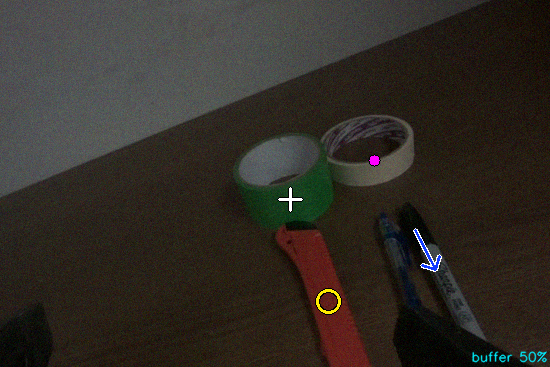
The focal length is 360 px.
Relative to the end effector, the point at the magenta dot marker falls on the right.
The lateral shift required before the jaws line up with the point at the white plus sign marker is six centimetres to the right.
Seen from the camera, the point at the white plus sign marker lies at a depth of thirty-two centimetres.
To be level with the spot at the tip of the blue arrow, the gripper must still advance thirteen centimetres.
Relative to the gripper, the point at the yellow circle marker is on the right.
